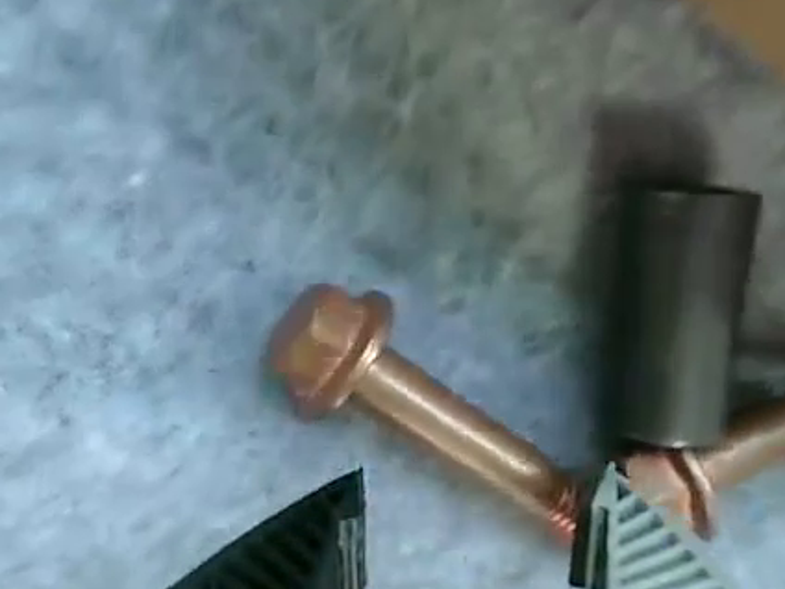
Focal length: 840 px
* **object width the black sleeve:** 1.7 centimeters
* **the black sleeve max extent:** 3.6 centimeters
